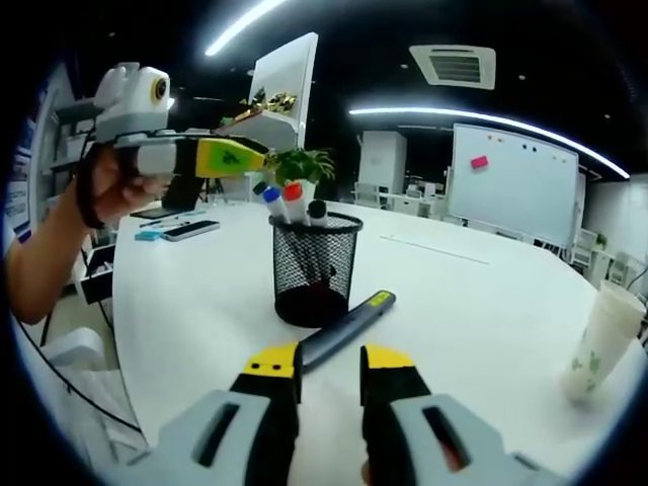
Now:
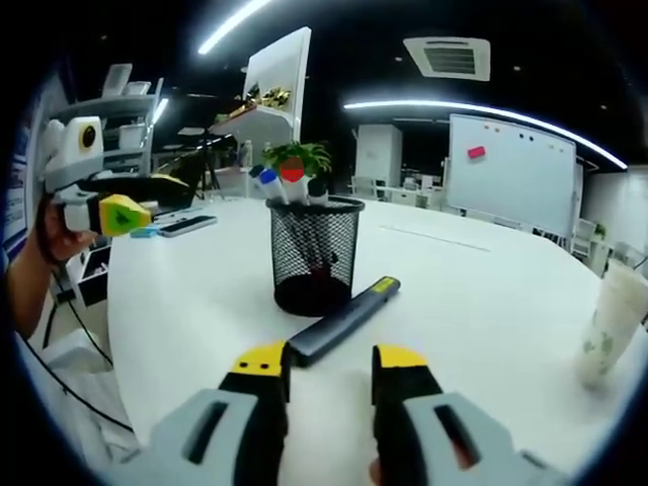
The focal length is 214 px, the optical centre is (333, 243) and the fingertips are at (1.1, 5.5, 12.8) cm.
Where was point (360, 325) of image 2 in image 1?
[355, 338]
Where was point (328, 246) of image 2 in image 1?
[327, 263]
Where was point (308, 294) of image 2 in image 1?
[307, 305]
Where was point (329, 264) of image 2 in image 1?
[327, 280]
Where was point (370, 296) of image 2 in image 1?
[365, 309]
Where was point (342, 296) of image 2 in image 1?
[339, 308]
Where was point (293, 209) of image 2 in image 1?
[294, 228]
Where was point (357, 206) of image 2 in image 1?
[356, 225]
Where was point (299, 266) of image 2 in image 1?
[299, 281]
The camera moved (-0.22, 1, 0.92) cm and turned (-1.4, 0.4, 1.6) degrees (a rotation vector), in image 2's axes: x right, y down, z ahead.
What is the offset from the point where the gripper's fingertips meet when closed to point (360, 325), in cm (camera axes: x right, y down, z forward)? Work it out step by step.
Match in image 1: (355, 338)
Lens distortion: small
With the camera's turn undone = (355, 338) rotated by (1.4, -0.4, -1.6) degrees = (356, 331)
Disparity in y = 331 − 325 = 6 px, too small to triangulate
Depth ≈ 17.3 cm
Right of the camera ≈ 2.3 cm
Down from the camera ≈ 7.1 cm
From the fingertips = (right, down, depth) − fingertips = (2.3, 7.1, 17.3) − (1.1, 5.5, 12.8) = (1.2, 1.6, 4.5) cm
Would the fingertips close on that exact spot? no
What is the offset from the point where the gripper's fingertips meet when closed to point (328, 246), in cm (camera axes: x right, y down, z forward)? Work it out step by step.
Match in image 1: (327, 263)
Lens distortion: small
With the camera's turn undone = (327, 263) rotated by (1.4, -0.4, -1.6) degrees = (326, 258)
Disparity in y = 258 − 246 = 12 px
Pixels from centre = 258 − 243 = 15 px
Depth = (focal length × move down − pixels from centre × move ahead) ÷ disparity = (214 × 1 − 15 × 0.92) ÷ 12 = (214 − 13.8) ÷ 12 = 200.2 ÷ 12 = 16.7 cm
Right of the camera = (x − centre x) × depth ÷ focal length = (328 − 333) × 16.7 ÷ 214 = -0.4 cm
Down from the camera = (y − centre y) × depth ÷ focal length = (246 − 243) × 16.7 ÷ 214 = 0.2 cm
From the fingertips = (right, down, depth) − fingertips = (-0.4, 0.2, 16.7) − (1.1, 5.5, 12.8) = (-1.5, -5.3, 3.9) cm
Would the fingertips close on that exact spot? no
